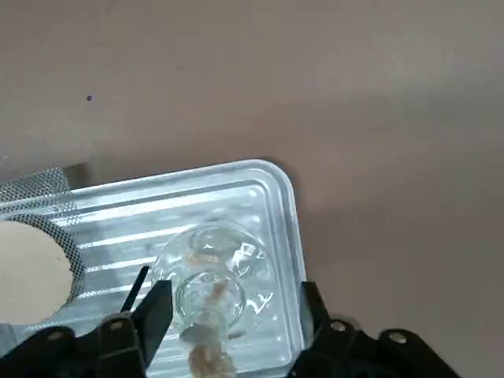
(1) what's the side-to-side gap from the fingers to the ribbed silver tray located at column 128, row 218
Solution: From here, 85 millimeters left.
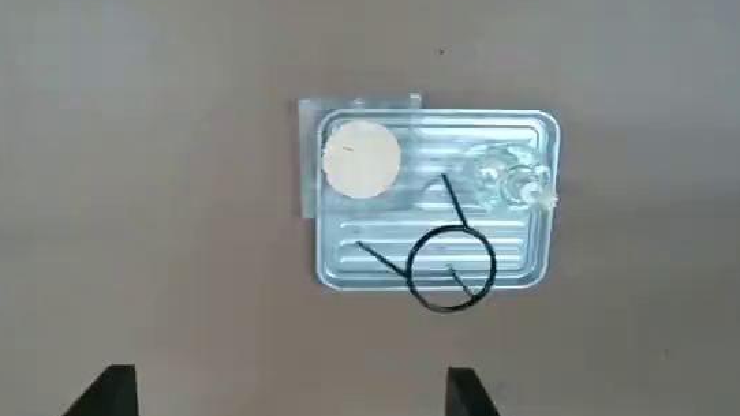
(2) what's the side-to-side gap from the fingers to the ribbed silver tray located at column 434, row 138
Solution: From here, 120 millimeters right.
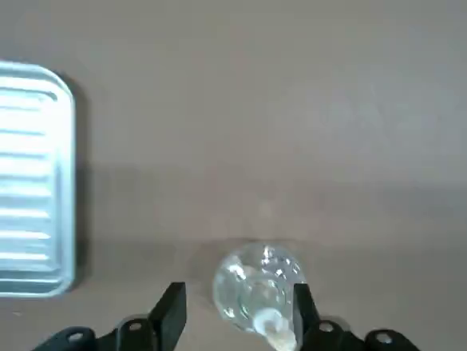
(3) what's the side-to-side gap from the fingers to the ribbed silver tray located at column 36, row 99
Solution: From here, 182 millimeters left.
